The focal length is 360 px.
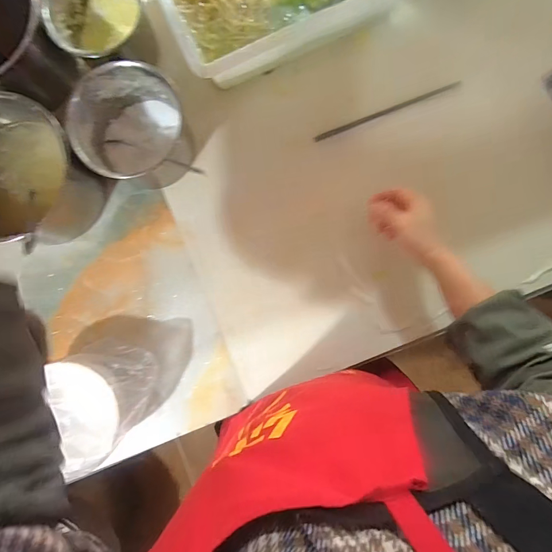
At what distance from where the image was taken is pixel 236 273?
58.6 centimetres

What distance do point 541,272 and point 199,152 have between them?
1.913 ft

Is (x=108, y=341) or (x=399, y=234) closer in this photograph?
(x=399, y=234)

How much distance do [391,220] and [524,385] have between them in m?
0.252

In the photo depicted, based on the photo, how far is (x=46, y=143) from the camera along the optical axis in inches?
22.17

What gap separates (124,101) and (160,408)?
0.496 meters

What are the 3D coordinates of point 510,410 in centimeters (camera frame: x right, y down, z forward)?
(15.3, 8.8, 23.3)

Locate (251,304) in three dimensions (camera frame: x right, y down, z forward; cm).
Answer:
(-4.1, 4.7, 58.8)

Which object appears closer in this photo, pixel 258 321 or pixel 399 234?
pixel 399 234

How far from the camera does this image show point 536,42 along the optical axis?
1.890 ft

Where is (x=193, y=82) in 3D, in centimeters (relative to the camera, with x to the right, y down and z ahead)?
(-13.2, -30.8, 56.5)

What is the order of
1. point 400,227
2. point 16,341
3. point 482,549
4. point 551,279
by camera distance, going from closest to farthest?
point 482,549 → point 16,341 → point 400,227 → point 551,279

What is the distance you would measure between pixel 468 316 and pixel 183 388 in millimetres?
437

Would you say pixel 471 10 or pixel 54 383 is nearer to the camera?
pixel 54 383

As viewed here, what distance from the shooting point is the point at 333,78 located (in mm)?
598

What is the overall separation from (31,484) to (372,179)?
0.552m

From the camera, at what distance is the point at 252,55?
505mm

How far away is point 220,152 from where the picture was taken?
0.592 metres

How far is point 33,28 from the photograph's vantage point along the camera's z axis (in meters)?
0.506

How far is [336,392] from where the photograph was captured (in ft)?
1.133

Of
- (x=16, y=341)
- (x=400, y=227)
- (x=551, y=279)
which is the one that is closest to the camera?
(x=16, y=341)

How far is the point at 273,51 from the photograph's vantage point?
20.69 inches

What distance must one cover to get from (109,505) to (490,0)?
1720mm
